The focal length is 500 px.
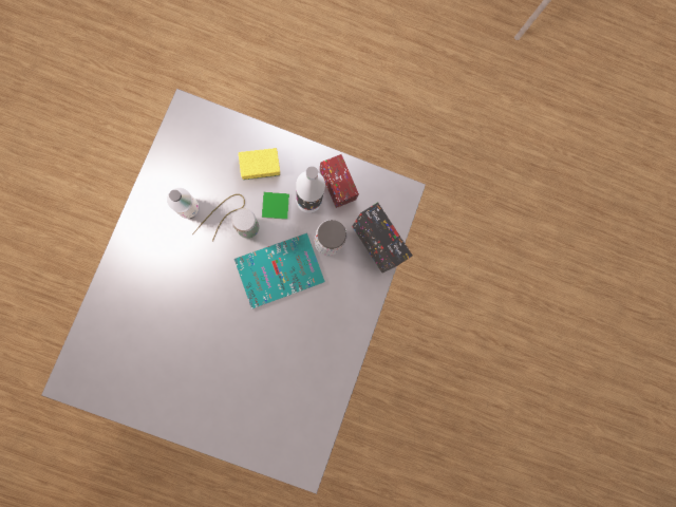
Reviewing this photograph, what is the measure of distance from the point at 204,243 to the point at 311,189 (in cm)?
39.2

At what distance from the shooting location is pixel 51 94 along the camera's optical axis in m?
2.26

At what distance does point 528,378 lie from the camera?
228.5 centimetres

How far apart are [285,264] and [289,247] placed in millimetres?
51

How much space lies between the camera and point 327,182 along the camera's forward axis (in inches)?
56.55

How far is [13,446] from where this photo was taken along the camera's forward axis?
2073 mm

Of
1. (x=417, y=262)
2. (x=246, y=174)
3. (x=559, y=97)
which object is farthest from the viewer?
(x=559, y=97)

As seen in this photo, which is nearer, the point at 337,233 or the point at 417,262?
the point at 337,233

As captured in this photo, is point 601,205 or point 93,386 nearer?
point 93,386

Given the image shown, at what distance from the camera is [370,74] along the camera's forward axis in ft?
7.86

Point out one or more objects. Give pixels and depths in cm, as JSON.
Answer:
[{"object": "book", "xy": [279, 270], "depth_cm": 144.3}, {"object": "bottle", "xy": [183, 203], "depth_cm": 132.0}, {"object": "box", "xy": [380, 238], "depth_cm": 127.9}]

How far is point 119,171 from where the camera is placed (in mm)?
2242

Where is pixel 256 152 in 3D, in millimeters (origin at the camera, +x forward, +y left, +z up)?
(1448, 239, 294)

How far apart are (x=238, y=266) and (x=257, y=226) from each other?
0.13m

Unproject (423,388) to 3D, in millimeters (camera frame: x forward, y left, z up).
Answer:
(2240, -384, -608)

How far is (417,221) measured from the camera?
2.33m

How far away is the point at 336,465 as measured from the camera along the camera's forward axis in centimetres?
217.0

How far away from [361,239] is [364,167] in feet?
0.74
